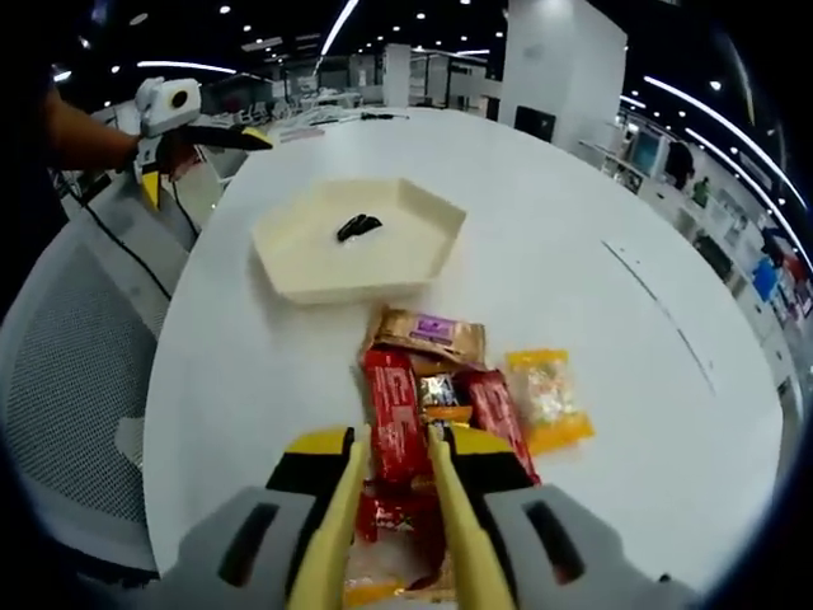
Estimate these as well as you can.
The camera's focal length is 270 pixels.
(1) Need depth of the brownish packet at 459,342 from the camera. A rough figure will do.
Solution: About 17 centimetres.
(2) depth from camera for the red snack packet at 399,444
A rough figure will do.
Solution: About 13 centimetres.
